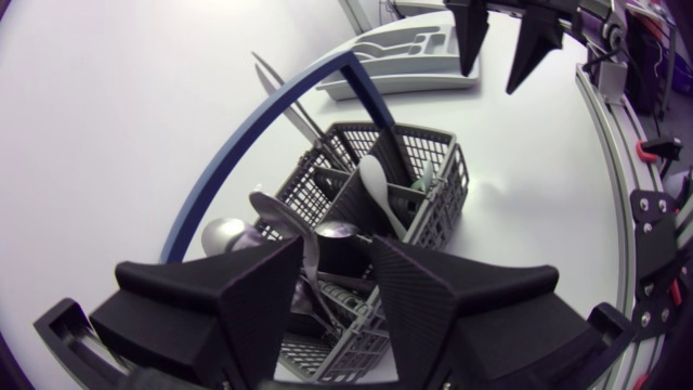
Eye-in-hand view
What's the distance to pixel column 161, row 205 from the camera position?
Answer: 56.1 centimetres.
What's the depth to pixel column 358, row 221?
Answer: 23.1 centimetres.
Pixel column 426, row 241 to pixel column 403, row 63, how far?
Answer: 41.4 centimetres.
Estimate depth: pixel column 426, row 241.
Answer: 19.4 centimetres.
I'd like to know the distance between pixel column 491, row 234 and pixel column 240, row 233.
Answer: 24.9 centimetres.
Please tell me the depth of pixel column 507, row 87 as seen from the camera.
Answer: 16.9 centimetres.
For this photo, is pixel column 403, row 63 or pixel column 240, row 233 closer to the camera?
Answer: Pixel column 240, row 233.
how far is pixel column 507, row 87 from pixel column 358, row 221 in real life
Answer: 18.9 centimetres.
